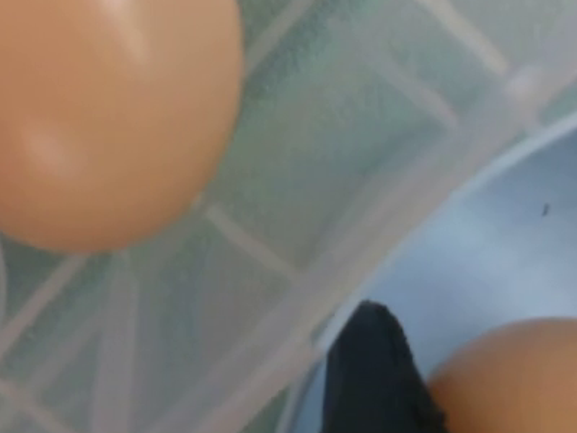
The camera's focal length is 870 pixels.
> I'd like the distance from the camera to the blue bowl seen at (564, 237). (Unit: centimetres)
Somewhere near 14.4 cm.
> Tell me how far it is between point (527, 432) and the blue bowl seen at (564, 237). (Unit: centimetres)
Looks like 4.9 cm.
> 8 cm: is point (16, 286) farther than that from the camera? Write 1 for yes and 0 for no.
1
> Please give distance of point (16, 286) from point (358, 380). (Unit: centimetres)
The distance is about 8.5 cm.
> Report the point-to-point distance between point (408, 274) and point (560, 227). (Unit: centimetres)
Close to 2.6 cm.
